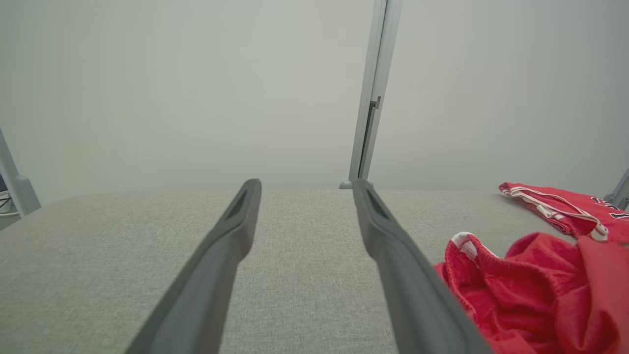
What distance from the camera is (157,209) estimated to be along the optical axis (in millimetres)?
362

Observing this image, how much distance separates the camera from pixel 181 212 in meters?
0.355

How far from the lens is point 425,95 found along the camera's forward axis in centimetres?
66.8

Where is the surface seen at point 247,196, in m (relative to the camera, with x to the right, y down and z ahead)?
(-0.026, 0.010, 0.093)

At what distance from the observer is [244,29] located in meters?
0.558

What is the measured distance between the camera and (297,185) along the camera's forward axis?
0.745 meters

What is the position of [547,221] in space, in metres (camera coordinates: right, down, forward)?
(0.383, 0.084, 0.381)

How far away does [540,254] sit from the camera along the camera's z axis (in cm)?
20.9

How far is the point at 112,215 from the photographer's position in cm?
34.1

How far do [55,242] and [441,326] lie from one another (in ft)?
1.373

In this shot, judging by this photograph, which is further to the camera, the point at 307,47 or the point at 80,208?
the point at 307,47

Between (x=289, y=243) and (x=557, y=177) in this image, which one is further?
(x=557, y=177)

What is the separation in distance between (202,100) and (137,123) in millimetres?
187

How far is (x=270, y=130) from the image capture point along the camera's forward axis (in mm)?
664

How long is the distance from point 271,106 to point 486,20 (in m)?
0.599

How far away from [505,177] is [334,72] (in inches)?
27.23

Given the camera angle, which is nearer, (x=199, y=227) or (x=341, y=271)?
(x=341, y=271)

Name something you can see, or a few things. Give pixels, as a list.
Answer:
- garment [530,285]
